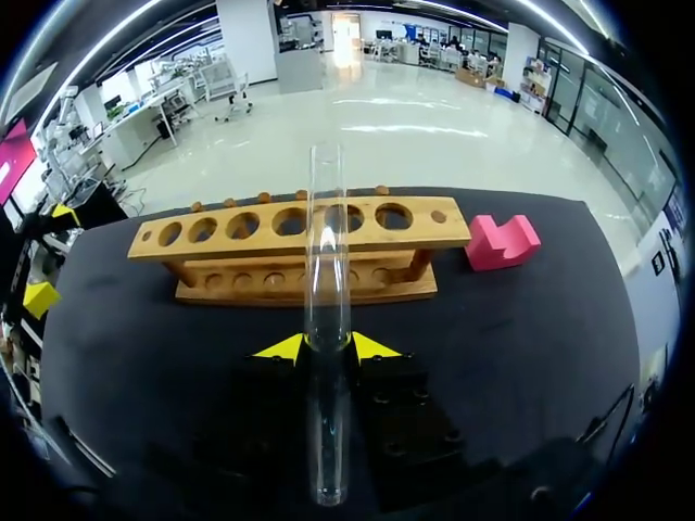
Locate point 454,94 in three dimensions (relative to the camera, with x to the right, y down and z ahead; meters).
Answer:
(2.181, -2.844, 2.992)

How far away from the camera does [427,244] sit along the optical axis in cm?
12.1

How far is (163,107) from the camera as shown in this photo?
83.77 inches

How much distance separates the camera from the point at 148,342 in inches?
6.41

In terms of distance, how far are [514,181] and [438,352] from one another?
2.296 metres

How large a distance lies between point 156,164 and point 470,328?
10.553ft

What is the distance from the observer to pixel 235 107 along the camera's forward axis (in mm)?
2576

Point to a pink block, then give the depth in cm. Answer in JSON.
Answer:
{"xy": [502, 242], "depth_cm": 17.1}

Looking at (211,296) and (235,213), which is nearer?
(235,213)

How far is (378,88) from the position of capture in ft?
9.603

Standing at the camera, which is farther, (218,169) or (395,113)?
(395,113)

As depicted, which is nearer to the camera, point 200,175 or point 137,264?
point 137,264

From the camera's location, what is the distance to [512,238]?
18.6cm

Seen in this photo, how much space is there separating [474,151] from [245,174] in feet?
7.183

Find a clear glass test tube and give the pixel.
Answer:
(327, 250)

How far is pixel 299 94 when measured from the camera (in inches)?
112.76

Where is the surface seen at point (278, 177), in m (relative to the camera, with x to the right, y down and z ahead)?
(-0.416, -0.563, 1.634)

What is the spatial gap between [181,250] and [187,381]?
121 millimetres

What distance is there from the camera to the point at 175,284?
7.92 inches

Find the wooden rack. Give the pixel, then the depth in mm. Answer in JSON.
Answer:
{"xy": [294, 244], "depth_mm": 118}
